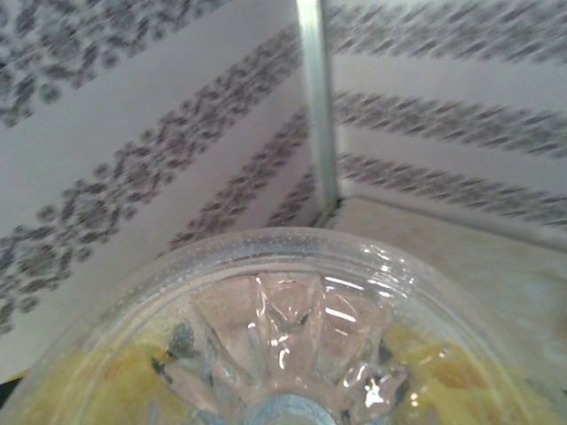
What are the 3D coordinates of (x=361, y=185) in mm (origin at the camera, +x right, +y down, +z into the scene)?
(176, -63, 735)

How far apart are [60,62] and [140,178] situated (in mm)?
127

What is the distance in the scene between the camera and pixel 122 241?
365 mm

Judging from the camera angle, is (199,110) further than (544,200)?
No

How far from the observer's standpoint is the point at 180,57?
0.36 metres

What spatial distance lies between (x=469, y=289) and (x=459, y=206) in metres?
0.16

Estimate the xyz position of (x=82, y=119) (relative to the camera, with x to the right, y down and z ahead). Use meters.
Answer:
(-0.166, -0.082, 0.295)

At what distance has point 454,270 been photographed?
23.21 inches

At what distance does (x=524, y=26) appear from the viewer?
416 millimetres

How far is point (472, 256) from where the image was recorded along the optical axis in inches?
23.71

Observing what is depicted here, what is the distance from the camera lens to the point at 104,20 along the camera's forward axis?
11.30 inches

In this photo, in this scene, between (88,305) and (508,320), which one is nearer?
(88,305)

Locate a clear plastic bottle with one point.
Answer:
(283,310)

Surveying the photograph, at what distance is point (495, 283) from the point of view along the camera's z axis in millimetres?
559

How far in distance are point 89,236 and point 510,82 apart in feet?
1.80

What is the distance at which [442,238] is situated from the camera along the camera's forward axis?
0.64 m

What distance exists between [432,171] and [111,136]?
0.52 m
